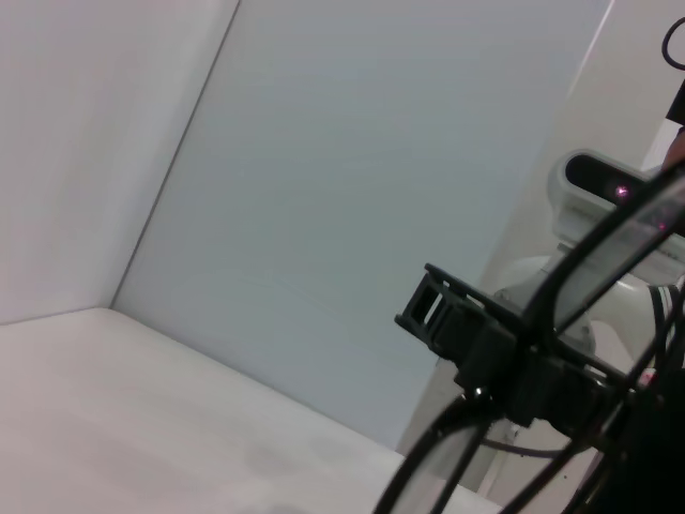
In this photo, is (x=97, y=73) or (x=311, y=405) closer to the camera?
(x=97, y=73)

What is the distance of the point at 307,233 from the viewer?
30.07 inches

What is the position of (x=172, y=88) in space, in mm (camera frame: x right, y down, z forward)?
(-175, -185, 706)

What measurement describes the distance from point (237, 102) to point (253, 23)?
0.306ft

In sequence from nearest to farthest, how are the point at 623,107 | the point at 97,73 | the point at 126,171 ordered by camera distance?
the point at 97,73
the point at 126,171
the point at 623,107

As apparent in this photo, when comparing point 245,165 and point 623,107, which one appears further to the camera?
point 623,107

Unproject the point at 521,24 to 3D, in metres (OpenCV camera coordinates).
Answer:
(0.206, -0.262, 0.729)

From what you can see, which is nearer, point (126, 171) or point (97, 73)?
point (97, 73)

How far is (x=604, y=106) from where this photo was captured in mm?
1591

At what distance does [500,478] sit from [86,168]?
1.446 meters

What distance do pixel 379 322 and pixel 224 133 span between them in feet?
0.951

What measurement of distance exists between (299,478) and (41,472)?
232 mm

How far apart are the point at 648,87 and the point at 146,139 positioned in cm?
139.2

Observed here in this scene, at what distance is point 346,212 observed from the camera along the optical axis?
29.77 inches

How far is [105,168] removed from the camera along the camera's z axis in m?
0.652

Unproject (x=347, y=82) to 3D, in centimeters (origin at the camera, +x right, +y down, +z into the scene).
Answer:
(1.4, -20.4, 75.2)

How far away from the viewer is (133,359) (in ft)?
2.220

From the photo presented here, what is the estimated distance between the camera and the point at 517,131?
0.733m

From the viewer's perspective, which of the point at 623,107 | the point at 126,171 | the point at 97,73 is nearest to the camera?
the point at 97,73

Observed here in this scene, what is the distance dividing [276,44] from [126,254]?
1.001ft

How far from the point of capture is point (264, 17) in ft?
2.510

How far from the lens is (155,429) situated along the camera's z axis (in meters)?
0.555

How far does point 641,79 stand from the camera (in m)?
1.622
